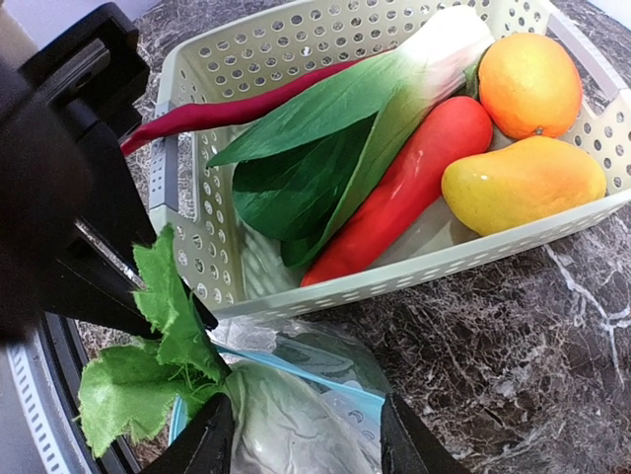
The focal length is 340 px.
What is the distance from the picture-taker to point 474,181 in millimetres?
164

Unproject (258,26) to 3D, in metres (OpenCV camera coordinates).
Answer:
(-0.037, -0.166, 0.229)

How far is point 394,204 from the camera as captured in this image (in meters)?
0.193

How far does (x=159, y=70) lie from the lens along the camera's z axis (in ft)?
1.144

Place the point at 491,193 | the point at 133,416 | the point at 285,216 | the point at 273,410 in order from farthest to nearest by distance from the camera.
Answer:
the point at 285,216 > the point at 491,193 > the point at 273,410 > the point at 133,416

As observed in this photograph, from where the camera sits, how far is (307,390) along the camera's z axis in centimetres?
10.7

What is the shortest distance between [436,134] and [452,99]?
0.036m

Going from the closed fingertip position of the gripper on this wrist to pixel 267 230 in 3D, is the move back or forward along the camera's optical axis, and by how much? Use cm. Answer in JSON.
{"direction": "forward", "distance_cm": 10.6}

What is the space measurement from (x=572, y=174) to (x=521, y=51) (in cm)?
8.1

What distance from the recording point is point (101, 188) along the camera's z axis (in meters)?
0.073

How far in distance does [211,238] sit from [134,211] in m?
0.132

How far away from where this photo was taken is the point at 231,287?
0.215 m

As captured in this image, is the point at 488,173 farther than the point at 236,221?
No

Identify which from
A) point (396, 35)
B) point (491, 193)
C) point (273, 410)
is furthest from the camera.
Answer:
point (396, 35)

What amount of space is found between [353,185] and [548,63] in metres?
0.146

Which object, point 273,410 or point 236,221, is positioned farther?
point 236,221

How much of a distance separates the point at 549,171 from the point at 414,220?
0.312 feet

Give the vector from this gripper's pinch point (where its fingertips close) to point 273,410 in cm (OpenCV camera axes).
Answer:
(-1.0, 0.1, 0.1)

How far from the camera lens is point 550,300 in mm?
179

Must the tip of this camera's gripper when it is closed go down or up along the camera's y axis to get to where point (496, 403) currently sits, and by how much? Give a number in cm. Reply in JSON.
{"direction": "down", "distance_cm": 4.9}

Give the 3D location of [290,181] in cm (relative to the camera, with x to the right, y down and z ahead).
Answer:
(-0.9, -3.2, 19.0)

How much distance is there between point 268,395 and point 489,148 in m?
0.220

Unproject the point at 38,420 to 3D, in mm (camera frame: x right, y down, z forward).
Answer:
(-262, 179, 225)

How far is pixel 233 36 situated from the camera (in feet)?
0.766

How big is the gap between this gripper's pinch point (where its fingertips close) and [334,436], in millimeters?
16

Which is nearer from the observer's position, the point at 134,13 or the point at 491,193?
the point at 491,193

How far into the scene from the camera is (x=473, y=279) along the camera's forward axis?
197mm
